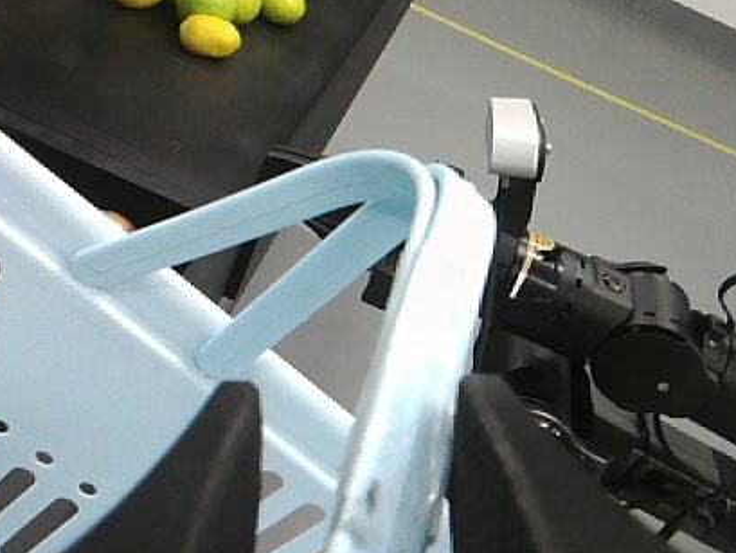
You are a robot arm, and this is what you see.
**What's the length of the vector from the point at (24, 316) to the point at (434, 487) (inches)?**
About 7 inches apart.

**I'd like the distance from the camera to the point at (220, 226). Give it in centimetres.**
I'd estimate 21 centimetres.

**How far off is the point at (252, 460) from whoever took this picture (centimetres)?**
I'd say 10 centimetres.

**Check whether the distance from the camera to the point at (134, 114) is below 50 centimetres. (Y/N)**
N.

